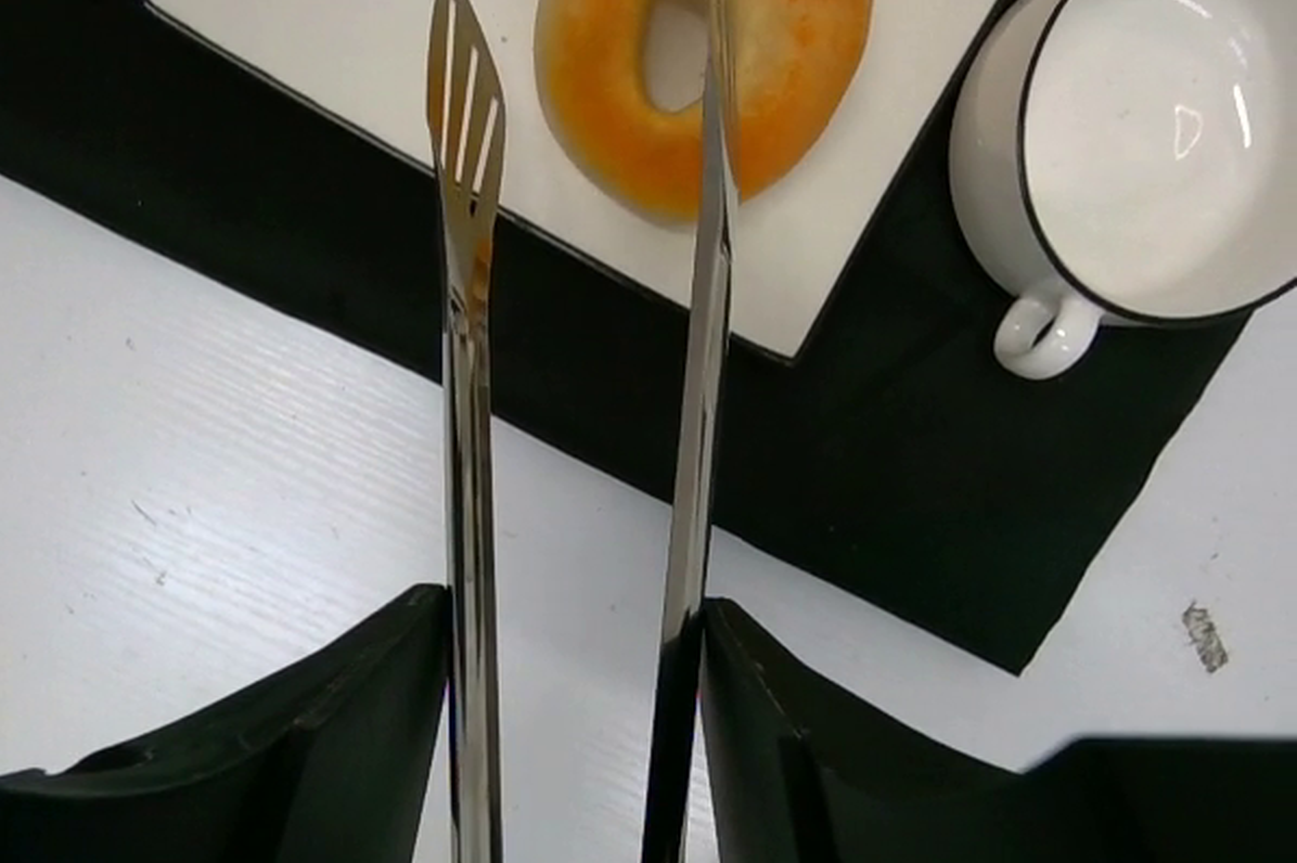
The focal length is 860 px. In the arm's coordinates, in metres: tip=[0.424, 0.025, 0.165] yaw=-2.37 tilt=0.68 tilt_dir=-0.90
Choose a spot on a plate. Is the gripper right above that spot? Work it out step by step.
Plate: pixel (343, 53)
Where the gripper would land: (554, 477)
Gap right in the image ≈ -0.059 m
Gap up in the image ≈ 0.127 m
Image right, in the arm's axes = (cos(yaw), sin(yaw)) = (cos(-2.37), sin(-2.37)) = (-0.717, -0.697)
Image up, in the arm's axes = (-sin(yaw), cos(yaw)) = (0.697, -0.717)
Move = gap right * image right + gap up * image up = -0.059 * (-0.717, -0.697) + 0.127 * (0.697, -0.717) = (0.131, -0.050) m
New position = tip + move = (0.424, 0.025) + (0.131, -0.050) = (0.555, -0.025) m
Distance to move = sqrt(0.131^2 + (-0.050)^2) = 0.140 m
Lined up (within 0.02 m)? 0.140 >= 0.02, so no
